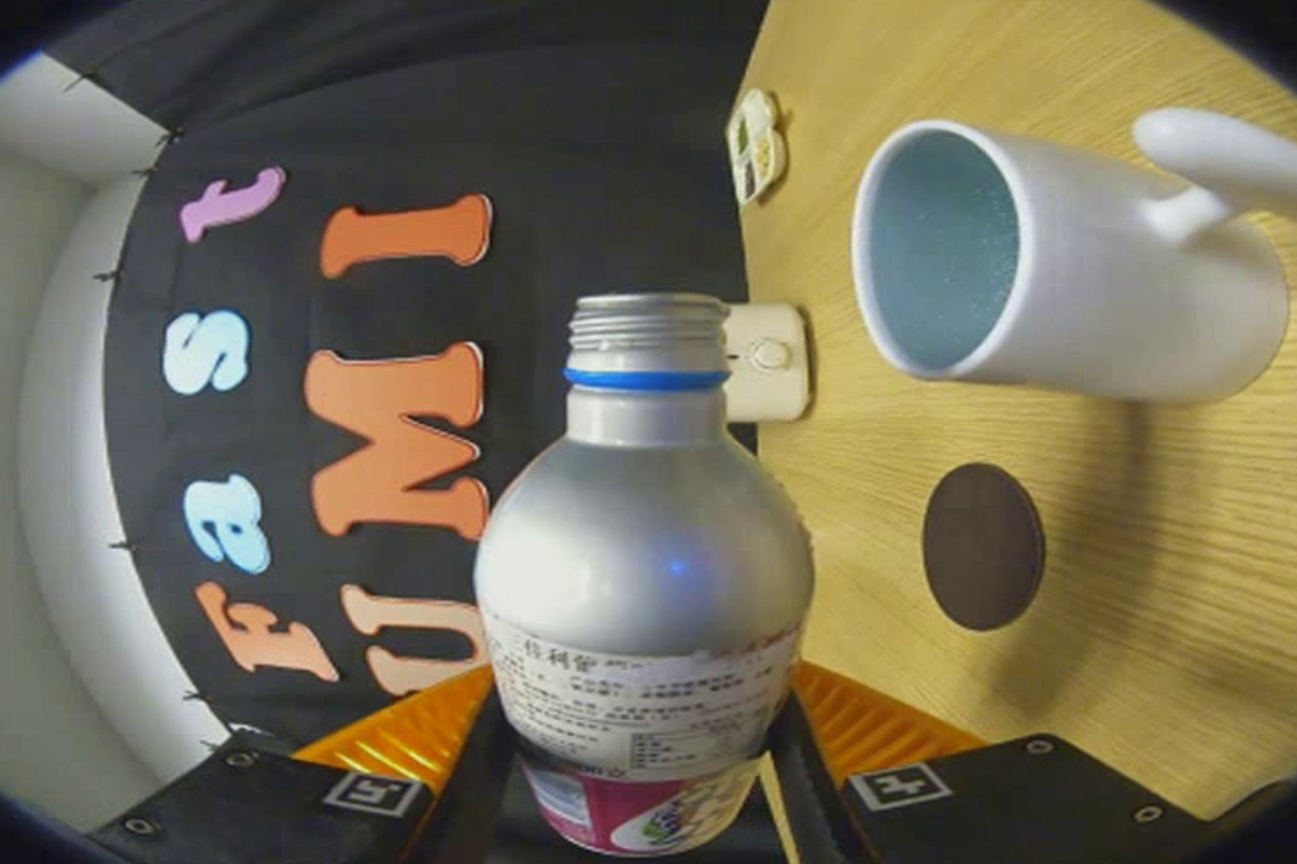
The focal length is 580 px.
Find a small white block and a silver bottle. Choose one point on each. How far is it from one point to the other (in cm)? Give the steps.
Small white block: pixel (769, 361), depth ≈ 43.2 cm
Silver bottle: pixel (641, 562), depth ≈ 8.6 cm
Gap in the image plane ≈ 15.7 cm
Depth gap = 43.2 − 8.6 = 34.6 cm
Total distance = √(gap in the image plane² + depth gap²) = √(15.7² + 34.6²) = 38.0 cm
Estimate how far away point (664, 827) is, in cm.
10.7
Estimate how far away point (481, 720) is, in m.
0.108
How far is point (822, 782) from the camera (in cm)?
8.0
